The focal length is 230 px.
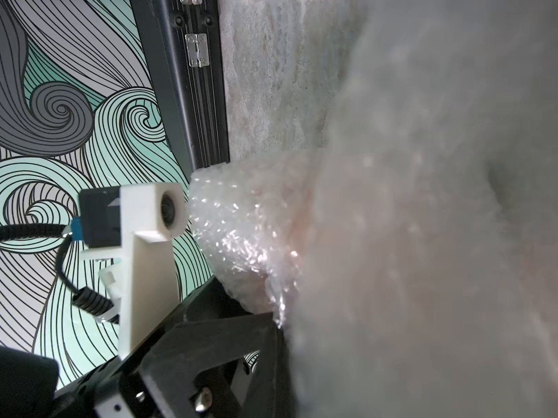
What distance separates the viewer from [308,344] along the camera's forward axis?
78 millimetres

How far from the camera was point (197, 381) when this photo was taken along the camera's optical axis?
3.79 inches

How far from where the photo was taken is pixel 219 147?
1.218ft

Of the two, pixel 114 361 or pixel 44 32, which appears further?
pixel 44 32

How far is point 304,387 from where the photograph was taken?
0.216ft

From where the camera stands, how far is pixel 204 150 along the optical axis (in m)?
0.358

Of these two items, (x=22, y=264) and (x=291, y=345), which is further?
(x=22, y=264)

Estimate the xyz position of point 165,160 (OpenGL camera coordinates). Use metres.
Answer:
(-0.274, 0.110, -0.563)

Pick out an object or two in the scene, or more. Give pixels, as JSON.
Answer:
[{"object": "wrap", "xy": [239, 225]}]

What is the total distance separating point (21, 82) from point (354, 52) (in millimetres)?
608

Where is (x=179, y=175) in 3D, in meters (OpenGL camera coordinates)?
(-0.247, 0.079, -0.581)

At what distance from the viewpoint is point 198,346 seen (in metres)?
0.094

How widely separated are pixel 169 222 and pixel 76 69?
550 millimetres

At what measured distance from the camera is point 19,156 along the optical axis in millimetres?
435

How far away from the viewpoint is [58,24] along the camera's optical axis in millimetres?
444

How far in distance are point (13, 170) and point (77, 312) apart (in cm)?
28.3

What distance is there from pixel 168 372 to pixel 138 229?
0.213 feet

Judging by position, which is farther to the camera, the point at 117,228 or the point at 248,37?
the point at 248,37
